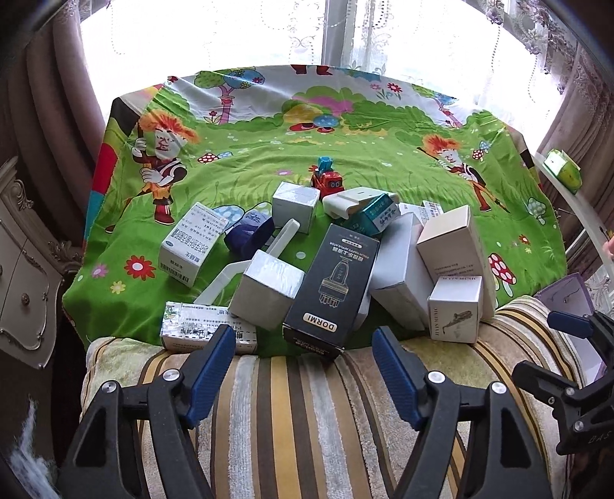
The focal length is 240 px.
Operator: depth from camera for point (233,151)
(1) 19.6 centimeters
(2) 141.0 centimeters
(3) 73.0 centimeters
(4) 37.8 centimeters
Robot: (4) 37.8 centimeters
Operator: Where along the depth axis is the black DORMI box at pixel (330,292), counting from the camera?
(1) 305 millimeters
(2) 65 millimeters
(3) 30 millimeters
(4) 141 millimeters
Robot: (4) 141 millimeters
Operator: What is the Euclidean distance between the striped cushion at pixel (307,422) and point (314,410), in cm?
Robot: 0.8 centimeters
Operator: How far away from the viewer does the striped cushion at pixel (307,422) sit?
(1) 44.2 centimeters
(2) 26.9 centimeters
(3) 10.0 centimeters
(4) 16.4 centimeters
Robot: (3) 10.0 centimeters
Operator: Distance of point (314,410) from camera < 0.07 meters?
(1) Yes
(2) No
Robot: (2) No
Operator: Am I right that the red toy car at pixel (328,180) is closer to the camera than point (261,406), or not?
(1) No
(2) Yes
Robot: (1) No
